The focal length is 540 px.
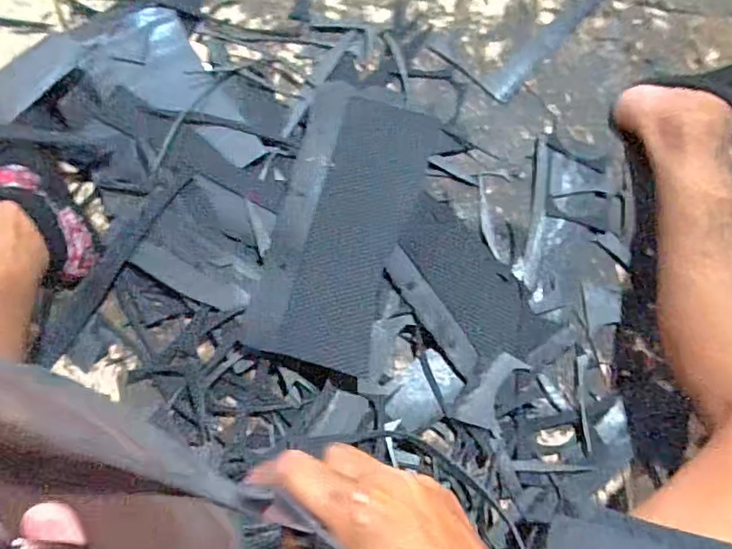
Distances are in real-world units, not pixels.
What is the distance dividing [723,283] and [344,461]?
37.4 cm

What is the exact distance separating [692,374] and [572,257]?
0.174m

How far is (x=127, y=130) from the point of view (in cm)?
57.6

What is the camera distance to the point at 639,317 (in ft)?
1.923

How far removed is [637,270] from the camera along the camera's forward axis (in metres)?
0.592

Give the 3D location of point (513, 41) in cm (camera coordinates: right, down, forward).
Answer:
(17.8, -28.1, 65.7)

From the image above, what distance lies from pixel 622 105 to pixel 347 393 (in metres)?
0.438

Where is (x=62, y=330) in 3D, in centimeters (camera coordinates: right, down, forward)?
(-31.3, 5.8, 53.7)

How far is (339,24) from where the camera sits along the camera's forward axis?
0.661 meters

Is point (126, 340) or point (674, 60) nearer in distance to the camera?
point (126, 340)

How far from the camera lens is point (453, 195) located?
598mm

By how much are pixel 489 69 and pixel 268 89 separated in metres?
0.265

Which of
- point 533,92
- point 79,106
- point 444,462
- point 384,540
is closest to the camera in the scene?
point 384,540

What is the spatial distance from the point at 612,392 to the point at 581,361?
0.043 metres

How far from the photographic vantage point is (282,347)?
0.527 m

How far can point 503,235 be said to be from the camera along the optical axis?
596 millimetres

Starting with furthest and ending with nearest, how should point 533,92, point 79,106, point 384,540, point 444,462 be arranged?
point 533,92, point 79,106, point 444,462, point 384,540

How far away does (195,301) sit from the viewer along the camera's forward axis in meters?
0.531

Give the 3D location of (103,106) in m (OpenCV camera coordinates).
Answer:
(-0.292, -0.187, 0.582)

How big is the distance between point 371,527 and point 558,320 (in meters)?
0.394

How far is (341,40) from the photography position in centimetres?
65.3

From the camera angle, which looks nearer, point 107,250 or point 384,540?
point 384,540
